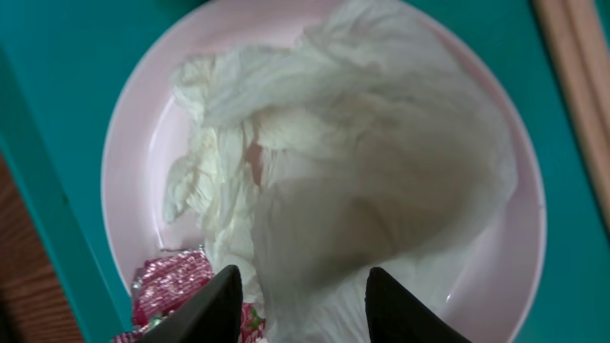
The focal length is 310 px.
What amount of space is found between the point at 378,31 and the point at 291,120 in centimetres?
4.3

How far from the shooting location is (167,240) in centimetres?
16.2

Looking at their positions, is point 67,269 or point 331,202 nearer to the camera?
point 331,202

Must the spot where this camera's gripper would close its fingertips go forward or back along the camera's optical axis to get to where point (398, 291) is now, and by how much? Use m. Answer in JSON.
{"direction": "back", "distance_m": 0.019}

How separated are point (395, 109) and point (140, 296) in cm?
13.5

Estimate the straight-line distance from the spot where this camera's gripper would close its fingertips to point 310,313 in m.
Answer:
0.026

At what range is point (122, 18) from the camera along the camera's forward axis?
163 mm

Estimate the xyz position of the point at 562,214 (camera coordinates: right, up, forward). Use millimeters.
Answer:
(100, -17, 117)

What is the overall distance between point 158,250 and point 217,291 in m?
0.104

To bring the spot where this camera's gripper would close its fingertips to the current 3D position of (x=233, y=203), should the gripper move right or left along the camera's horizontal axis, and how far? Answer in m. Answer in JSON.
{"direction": "left", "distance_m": 0.027}

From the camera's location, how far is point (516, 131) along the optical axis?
0.098 meters

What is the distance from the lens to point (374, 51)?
0.106 metres

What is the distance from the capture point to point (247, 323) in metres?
0.116

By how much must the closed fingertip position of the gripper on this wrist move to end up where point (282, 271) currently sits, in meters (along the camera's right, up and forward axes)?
(-0.007, -0.003, 0.020)

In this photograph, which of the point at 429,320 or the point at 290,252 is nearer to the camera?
the point at 429,320

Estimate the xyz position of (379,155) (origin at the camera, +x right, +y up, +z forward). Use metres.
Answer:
(0.028, 0.005, 0.113)

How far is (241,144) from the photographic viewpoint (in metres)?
0.124

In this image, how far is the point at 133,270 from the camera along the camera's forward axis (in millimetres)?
156

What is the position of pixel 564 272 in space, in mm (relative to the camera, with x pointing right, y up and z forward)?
(103, -40, 120)

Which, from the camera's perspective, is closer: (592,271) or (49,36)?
(592,271)

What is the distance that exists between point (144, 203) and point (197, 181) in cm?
4.5

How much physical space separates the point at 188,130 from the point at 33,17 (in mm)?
128

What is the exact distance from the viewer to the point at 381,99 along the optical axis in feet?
0.360

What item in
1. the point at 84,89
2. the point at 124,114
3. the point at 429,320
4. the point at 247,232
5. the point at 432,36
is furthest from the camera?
the point at 84,89

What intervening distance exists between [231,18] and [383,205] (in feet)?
0.310

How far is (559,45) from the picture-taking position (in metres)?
0.108

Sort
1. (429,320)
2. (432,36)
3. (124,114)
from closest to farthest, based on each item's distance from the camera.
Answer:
1. (429,320)
2. (432,36)
3. (124,114)
